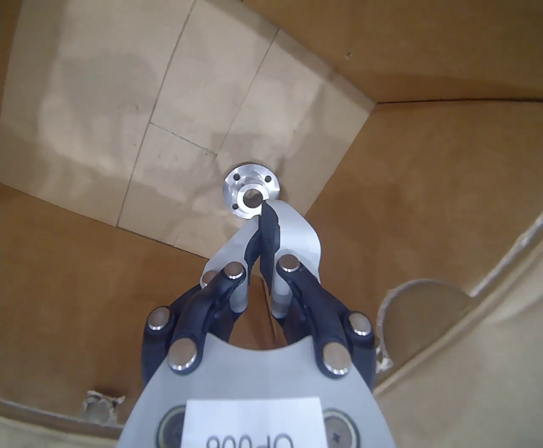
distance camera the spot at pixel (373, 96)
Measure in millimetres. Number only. 173
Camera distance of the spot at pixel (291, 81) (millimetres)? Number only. 166
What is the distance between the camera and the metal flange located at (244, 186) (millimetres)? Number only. 187
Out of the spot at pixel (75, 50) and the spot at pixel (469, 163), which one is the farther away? spot at pixel (75, 50)
